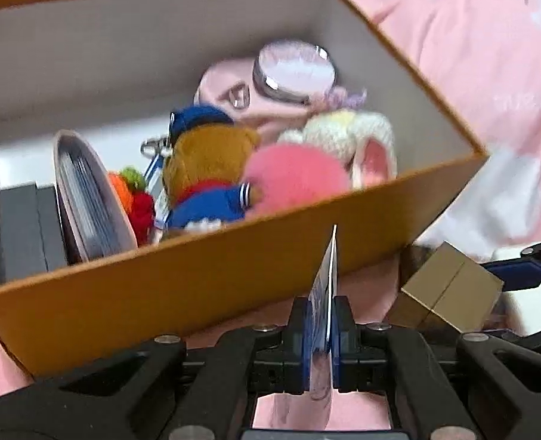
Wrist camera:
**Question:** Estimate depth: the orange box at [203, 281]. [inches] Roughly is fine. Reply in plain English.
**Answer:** That's 8 in.

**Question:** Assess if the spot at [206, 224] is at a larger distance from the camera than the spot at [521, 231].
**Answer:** No

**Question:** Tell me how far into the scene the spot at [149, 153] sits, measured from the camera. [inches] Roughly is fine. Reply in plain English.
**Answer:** Somewhere near 13 in.

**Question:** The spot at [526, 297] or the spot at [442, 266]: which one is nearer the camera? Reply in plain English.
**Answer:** Looks like the spot at [442, 266].

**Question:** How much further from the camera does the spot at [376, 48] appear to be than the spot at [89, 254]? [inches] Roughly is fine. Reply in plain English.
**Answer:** The gap is 6 in.

